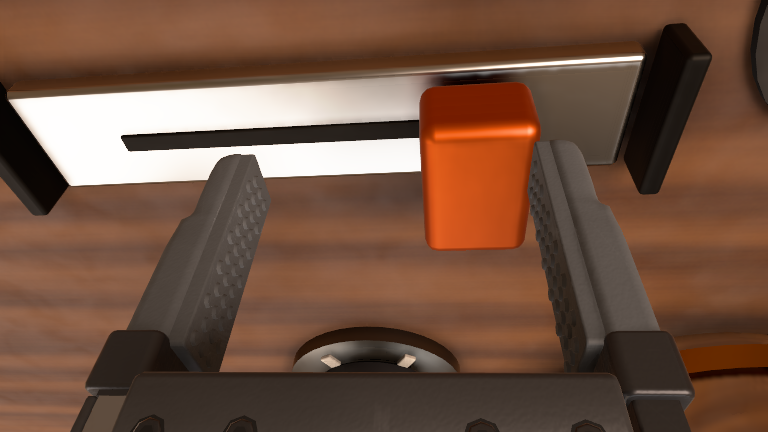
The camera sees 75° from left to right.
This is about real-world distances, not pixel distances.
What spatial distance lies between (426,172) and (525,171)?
0.099ft

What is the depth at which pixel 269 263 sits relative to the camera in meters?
0.28

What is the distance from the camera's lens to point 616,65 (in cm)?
17.1

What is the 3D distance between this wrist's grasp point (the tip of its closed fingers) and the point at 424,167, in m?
0.03

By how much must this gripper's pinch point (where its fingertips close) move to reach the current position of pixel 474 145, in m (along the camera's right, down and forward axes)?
(0.024, -0.009, 0.017)

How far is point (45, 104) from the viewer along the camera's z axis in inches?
7.67

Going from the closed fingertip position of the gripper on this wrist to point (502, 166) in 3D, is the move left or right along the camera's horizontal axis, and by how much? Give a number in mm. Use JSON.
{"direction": "right", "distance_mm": 34}

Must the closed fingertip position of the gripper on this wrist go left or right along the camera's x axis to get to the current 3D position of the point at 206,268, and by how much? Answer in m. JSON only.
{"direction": "left", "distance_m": 0.038}

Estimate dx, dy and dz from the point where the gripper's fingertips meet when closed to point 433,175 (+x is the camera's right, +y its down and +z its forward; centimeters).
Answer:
(1.3, -0.1, 2.6)

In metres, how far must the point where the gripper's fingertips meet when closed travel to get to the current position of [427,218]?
0.05

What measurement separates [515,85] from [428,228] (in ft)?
0.18

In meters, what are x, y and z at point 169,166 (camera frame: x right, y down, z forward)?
(-0.092, -0.021, 0.214)

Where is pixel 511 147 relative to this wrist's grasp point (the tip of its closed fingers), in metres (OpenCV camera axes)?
(0.035, -0.009, 0.017)

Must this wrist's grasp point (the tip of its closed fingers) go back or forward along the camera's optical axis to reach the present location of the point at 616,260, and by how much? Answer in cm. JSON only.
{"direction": "back", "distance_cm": 3.8}

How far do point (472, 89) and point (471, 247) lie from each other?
0.182ft

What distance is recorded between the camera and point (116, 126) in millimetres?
201

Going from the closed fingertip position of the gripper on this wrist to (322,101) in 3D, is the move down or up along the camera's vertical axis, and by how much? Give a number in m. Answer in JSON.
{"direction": "up", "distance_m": 0.032}

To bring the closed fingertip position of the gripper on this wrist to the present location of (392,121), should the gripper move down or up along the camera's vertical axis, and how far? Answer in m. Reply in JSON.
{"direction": "up", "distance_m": 0.025}

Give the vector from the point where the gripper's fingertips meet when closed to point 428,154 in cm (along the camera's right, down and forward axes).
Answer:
(1.1, -0.7, 2.1)

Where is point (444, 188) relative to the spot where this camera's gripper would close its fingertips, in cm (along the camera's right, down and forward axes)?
(1.7, 0.3, 2.9)
